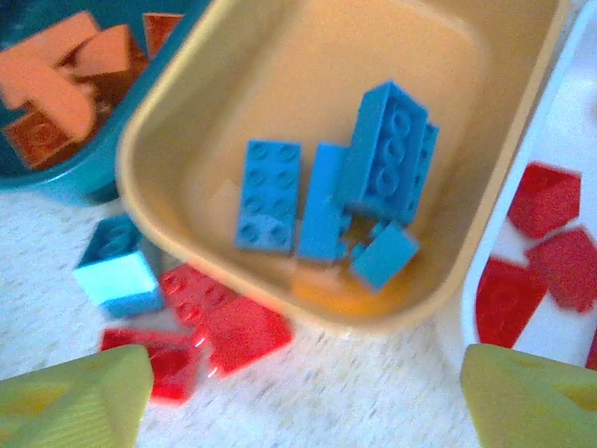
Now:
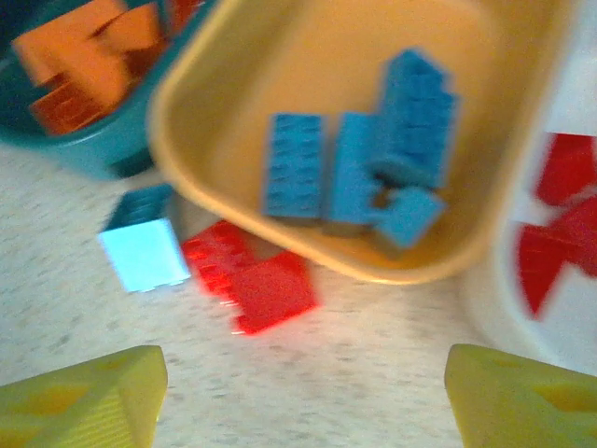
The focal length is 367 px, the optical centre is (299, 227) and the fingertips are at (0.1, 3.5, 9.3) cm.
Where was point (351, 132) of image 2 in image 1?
[325, 165]
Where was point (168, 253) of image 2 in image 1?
[143, 286]
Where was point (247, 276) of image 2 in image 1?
[220, 315]
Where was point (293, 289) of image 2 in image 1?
[266, 327]
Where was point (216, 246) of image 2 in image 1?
[191, 282]
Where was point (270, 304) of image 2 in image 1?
[242, 343]
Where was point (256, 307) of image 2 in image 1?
[229, 346]
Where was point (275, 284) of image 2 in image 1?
[248, 322]
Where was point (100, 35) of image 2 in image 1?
[70, 60]
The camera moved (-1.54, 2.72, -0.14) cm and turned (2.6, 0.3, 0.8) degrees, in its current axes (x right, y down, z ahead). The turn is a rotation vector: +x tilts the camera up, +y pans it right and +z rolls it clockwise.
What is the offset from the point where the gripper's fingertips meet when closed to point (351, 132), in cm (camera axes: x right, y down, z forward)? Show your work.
Same point in image 1: (325, 165)
Lens distortion: small
Corrected for the turn = (325, 165) rotated by (-2.6, -0.3, -0.8) degrees = (322, 182)
Shift in y = 182 - 132 = 50 px
Pixels from centre = 182 - 227 = -45 px
Depth = (focal length * move down - pixels from centre * move ahead) / shift = (367 * 2.72 - (-45) * (-0.14)) / 50 = (998.24 - 6.3) / 50 = 991.94 / 50 = 19.8 cm
Right of the camera = (x - centre x) * depth / focal length = (351 - 299) * 19.8 / 367 = 2.8 cm
Down from the camera = (y - centre y) * depth / focal length = (132 - 227) * 19.8 / 367 = -5.1 cm
Offset = (right, down, depth) - fingertips = (2.8, -5.1, 19.8) - (0.1, 3.5, 9.3) = (2.7, -8.6, 10.5) cm
Between the fingers? no
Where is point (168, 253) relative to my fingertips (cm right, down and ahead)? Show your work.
Same point in image 1: (143, 286)
Lens distortion: small
Corrected for the turn = (143, 286) rotated by (-2.6, -0.3, -0.8) degrees = (140, 306)
Shift in y = 306 - 253 = 53 px
Pixels from centre = 306 - 227 = 79 px
Depth = (focal length * move down - pixels from centre * move ahead) / shift = (367 * 2.72 - 79 * (-0.14)) / 53 = (998.24 - (-11.06)) / 53 = 1009.3 / 53 = 19.0 cm
Right of the camera = (x - centre x) * depth / focal length = (168 - 299) * 19.0 / 367 = -6.8 cm
Down from the camera = (y - centre y) * depth / focal length = (253 - 227) * 19.0 / 367 = 1.3 cm
Offset = (right, down, depth) - fingertips = (-6.8, 1.3, 19.0) - (0.1, 3.5, 9.3) = (-6.9, -2.2, 9.7) cm
Between the fingers? no
